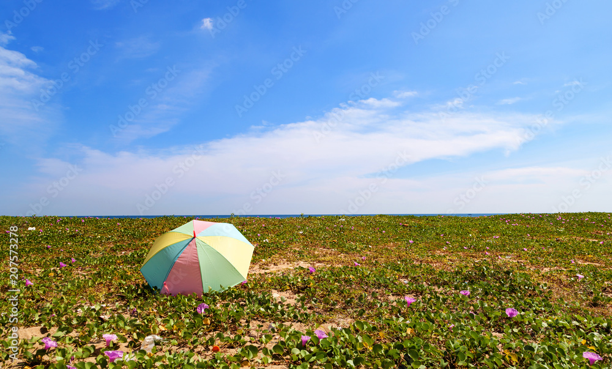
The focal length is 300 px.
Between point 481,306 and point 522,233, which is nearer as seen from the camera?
point 481,306

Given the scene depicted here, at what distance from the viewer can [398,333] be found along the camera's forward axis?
3.97m

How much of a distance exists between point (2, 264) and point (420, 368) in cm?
944

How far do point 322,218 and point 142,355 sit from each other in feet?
43.7

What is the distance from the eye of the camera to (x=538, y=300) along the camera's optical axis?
5367 mm

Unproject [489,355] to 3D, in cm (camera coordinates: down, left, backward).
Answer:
(196, -210, -338)

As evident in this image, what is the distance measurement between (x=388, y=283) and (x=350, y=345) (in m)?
2.97

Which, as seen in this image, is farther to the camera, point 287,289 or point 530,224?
point 530,224

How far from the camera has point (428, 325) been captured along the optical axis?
396 cm

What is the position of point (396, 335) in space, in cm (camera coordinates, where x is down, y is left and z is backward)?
(201, -122, -396)

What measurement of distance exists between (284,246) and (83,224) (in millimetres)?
8721

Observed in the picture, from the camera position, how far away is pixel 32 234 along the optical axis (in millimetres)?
10016

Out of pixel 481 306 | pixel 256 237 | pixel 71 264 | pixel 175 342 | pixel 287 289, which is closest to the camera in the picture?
pixel 175 342

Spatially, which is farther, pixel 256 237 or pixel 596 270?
pixel 256 237

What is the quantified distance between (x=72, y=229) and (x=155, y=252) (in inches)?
344

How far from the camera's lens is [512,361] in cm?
324

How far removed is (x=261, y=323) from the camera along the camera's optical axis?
432 centimetres

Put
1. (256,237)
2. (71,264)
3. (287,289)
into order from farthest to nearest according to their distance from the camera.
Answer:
(256,237) → (71,264) → (287,289)

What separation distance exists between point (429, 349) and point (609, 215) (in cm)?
2058

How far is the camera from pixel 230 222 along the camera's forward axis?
46.4 ft

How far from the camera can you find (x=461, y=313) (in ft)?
15.6

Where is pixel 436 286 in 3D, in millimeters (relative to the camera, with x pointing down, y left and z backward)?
(2192, -2819, -6387)

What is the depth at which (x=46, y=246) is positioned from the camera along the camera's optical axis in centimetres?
888
